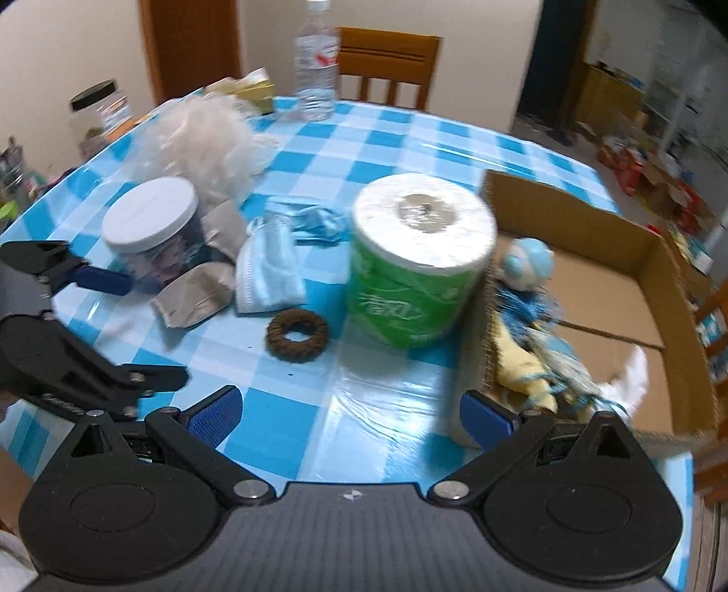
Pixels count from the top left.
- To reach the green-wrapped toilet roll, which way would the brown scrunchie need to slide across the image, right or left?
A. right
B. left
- A
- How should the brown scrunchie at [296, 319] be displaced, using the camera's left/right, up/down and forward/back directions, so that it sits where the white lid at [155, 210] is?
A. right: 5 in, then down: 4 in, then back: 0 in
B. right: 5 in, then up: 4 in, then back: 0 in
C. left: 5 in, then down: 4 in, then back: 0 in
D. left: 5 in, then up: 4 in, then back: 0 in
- D
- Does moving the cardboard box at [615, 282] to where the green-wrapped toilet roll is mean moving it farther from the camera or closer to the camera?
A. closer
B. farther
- A
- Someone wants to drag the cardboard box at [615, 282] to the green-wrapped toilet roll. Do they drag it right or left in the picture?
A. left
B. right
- A
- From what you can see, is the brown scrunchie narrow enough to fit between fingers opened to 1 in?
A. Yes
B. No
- B
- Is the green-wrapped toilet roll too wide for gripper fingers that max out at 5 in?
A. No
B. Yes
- A
